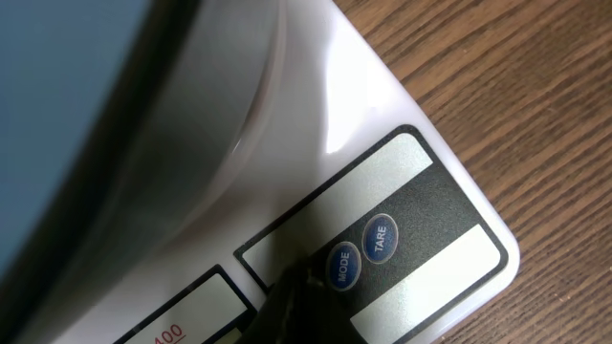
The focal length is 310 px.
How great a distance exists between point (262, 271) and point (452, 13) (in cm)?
11.6

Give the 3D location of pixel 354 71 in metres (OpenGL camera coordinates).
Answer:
(0.015, 0.032, -0.096)

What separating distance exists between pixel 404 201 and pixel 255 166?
47 millimetres

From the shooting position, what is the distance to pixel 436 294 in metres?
0.10

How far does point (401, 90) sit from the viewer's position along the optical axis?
0.10 m

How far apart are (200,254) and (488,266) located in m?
0.09

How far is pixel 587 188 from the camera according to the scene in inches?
4.34

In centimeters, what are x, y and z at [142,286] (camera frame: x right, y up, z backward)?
(-5.3, -3.6, -9.9)

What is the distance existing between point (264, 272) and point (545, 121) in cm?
11.3

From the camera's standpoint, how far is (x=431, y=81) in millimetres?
116

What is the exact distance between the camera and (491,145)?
113 millimetres

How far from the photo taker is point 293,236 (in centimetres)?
9.7

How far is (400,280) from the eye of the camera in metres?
0.10

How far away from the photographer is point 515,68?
0.11m
